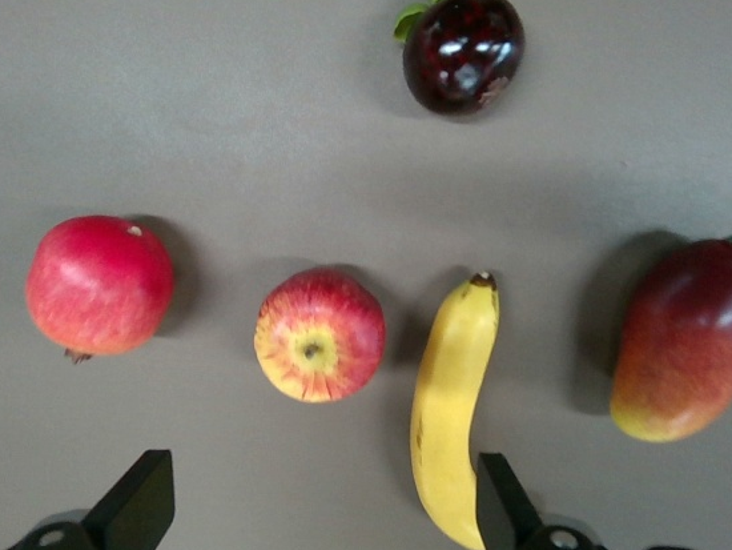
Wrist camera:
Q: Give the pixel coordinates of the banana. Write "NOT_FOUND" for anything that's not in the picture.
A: (453, 410)
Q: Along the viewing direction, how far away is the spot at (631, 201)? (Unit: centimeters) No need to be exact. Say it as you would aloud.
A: thirty-one centimetres
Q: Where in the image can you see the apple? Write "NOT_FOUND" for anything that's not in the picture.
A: (320, 334)
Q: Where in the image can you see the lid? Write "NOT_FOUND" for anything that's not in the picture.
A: NOT_FOUND
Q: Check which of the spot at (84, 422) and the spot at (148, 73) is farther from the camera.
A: the spot at (84, 422)
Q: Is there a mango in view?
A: yes
